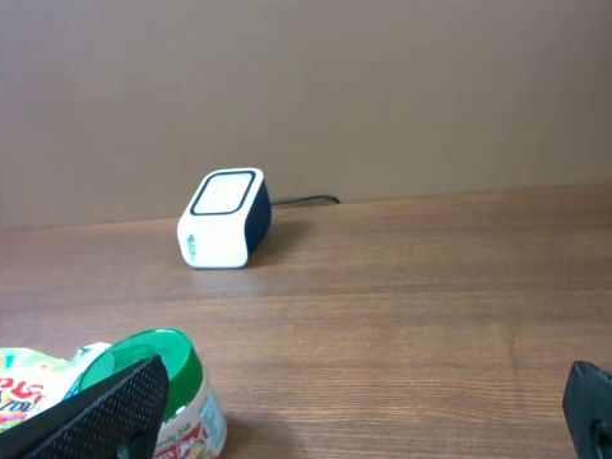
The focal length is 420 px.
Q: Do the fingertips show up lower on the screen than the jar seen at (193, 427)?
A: no
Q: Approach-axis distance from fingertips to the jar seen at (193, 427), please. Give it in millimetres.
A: 97 mm
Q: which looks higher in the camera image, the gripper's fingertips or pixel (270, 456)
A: the gripper's fingertips
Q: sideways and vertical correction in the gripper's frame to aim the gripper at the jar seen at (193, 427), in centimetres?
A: left: 10.2 cm, down: 13.5 cm
